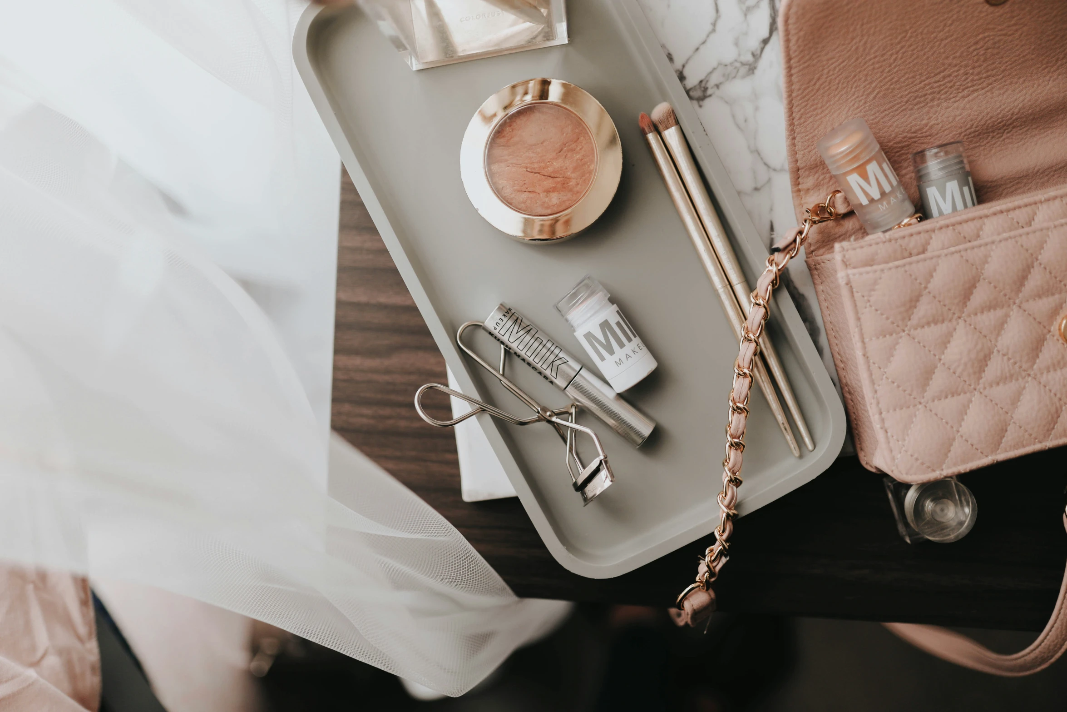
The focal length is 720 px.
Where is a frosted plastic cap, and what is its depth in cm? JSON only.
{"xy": [847, 145], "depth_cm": 27.2}
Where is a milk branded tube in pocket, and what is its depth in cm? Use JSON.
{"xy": [866, 176], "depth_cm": 27.4}
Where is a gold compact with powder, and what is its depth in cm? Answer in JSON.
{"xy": [541, 160], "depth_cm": 30.1}
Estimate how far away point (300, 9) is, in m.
0.311
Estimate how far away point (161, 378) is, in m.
0.240
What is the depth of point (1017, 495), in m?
0.337
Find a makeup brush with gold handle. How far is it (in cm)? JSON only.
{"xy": [723, 252], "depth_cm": 29.8}
